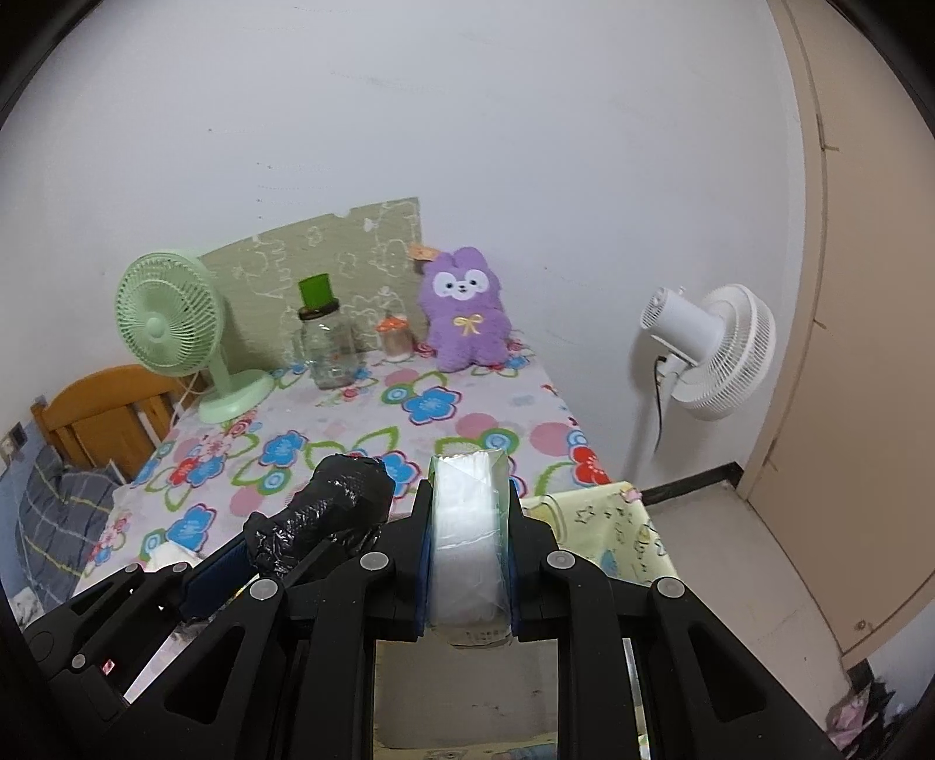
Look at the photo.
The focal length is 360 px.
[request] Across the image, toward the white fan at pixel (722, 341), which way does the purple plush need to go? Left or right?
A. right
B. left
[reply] A.
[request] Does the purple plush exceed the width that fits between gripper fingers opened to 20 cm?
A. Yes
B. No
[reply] B.
